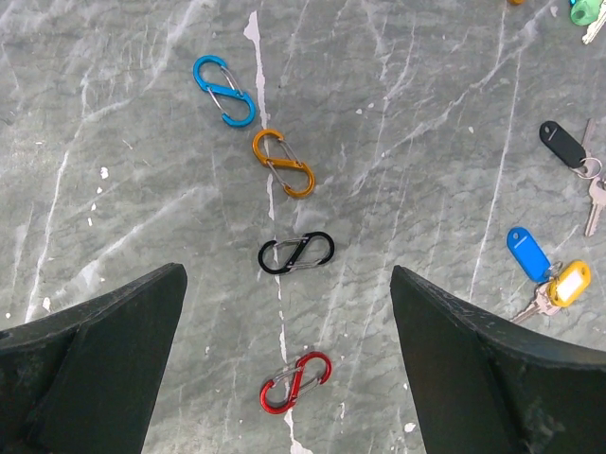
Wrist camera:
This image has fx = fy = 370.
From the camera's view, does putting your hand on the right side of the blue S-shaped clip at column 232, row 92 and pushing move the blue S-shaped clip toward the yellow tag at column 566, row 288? no
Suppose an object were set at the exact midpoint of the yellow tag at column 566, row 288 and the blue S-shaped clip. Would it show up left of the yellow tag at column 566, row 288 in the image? yes
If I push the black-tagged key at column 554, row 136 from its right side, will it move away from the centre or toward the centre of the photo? toward the centre
